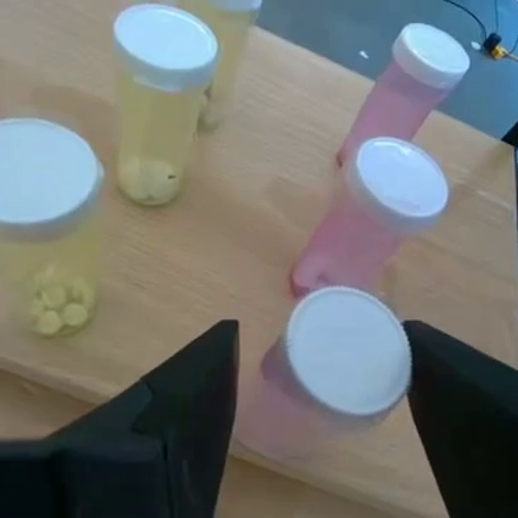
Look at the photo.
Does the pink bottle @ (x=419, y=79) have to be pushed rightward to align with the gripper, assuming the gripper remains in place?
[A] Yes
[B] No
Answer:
[B]
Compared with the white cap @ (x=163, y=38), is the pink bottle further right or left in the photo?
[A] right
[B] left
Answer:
[A]
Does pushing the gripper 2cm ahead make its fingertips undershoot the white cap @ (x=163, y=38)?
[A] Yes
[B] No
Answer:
[A]
